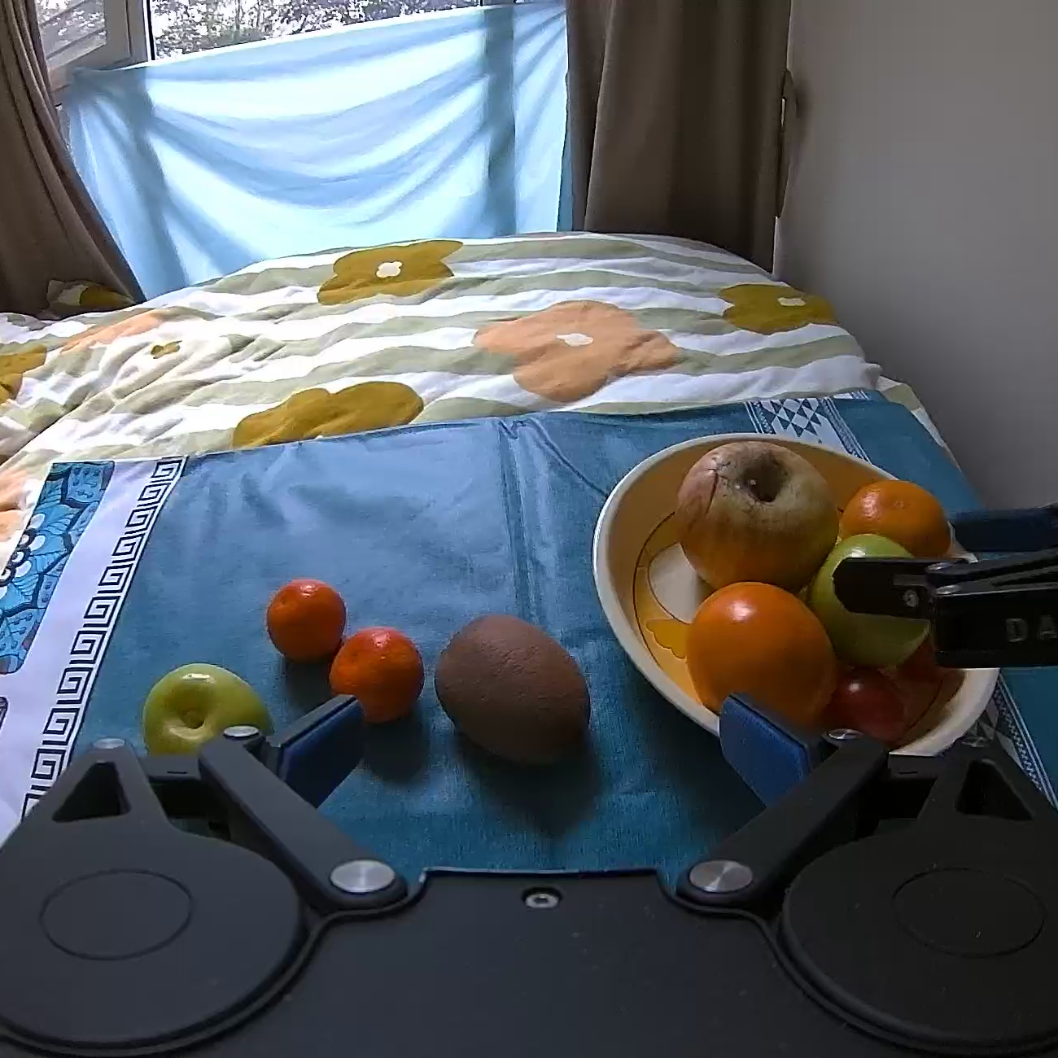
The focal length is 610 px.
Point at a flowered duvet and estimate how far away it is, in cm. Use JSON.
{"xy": [472, 343], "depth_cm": 85.1}
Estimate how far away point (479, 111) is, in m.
1.203
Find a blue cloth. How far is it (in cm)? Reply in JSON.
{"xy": [407, 530], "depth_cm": 32.1}
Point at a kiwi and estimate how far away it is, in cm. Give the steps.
Pixel: (513, 688)
Edge pixels: (441, 653), (586, 729)
Span in pixels = sqrt((586 - 441)^2 + (729 - 653)^2) = 164 px
Physical span: about 6.3 cm
Distance from the camera = focal length * physical span / span in pixels = 610 * 6.3 / 164 = 23.4 cm
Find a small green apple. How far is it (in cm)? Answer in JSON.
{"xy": [199, 709], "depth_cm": 19.3}
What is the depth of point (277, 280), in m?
1.069
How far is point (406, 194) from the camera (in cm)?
132.3
